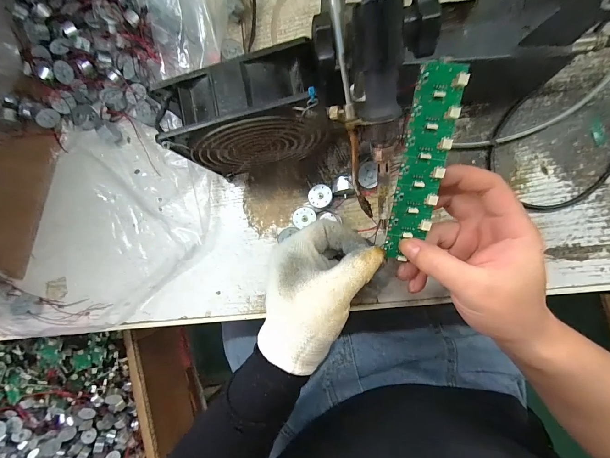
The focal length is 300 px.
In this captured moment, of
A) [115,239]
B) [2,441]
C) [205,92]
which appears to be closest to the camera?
[205,92]

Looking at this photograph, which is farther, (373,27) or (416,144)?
(416,144)

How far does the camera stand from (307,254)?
0.236 m

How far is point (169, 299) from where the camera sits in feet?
1.074

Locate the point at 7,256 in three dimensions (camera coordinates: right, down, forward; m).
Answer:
(-0.370, 0.035, 0.371)

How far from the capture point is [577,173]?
0.911 feet

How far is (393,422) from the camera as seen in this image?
0.344m

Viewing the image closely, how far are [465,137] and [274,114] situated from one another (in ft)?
0.632

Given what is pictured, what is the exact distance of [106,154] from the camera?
0.345 m

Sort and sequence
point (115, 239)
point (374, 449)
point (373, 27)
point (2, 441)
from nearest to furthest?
point (373, 27) < point (374, 449) < point (115, 239) < point (2, 441)

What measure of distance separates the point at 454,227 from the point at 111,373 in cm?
54.2

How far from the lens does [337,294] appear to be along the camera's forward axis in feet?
0.693

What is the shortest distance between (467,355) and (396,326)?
0.092 meters

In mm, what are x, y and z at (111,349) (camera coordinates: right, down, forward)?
(-309, 193, 473)

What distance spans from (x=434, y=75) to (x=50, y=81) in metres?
0.394

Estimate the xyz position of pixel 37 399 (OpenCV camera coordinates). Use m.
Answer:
(-0.399, 0.255, 0.439)

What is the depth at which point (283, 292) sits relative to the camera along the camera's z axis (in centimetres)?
22.5

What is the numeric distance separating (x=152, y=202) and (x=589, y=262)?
0.430 metres

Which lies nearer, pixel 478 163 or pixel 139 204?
pixel 478 163

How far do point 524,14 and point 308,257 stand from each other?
23.6cm

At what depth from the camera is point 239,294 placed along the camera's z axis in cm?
31.7

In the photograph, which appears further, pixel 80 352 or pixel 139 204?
pixel 80 352

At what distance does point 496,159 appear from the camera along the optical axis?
0.948 ft
